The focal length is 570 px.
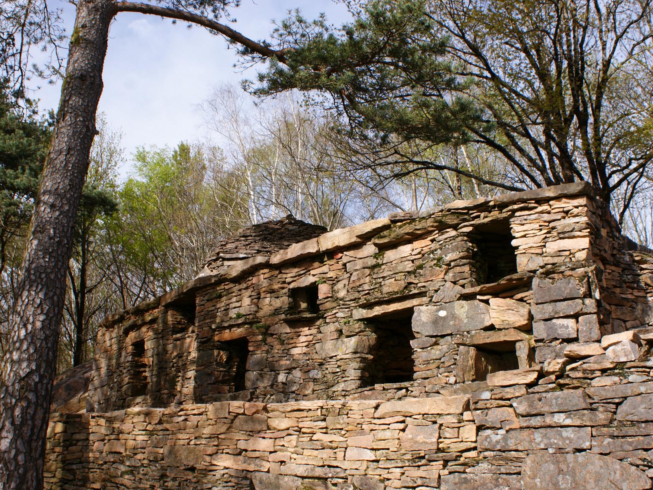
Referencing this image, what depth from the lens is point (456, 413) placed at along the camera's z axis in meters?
5.43

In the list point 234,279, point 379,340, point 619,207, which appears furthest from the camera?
point 619,207

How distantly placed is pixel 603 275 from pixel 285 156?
13.5 meters

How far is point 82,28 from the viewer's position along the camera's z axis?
817cm

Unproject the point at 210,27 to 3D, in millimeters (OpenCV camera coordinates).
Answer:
(-1893, -3543, 9263)

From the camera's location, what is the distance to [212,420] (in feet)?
23.5

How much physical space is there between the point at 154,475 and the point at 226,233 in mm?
12909

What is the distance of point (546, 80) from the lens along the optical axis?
1090cm

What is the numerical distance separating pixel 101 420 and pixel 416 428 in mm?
5306

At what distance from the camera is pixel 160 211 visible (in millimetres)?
20432

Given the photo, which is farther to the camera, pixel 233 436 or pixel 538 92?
pixel 538 92

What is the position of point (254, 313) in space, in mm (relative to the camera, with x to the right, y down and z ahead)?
(-1221, 1161, 9625)

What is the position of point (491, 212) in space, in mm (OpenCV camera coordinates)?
(2081, -409, 7135)

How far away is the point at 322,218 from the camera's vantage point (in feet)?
61.2

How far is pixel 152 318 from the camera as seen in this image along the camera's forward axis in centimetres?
1198

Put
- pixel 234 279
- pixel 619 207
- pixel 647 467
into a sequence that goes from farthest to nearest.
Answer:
1. pixel 619 207
2. pixel 234 279
3. pixel 647 467

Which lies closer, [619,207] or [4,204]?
[4,204]

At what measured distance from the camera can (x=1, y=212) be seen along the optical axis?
1148 cm

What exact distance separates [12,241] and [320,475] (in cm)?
1492

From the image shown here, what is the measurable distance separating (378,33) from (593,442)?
6.83m

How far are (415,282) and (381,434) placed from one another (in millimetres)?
2348

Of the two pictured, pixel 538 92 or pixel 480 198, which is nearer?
pixel 480 198

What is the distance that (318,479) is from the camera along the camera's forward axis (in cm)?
615
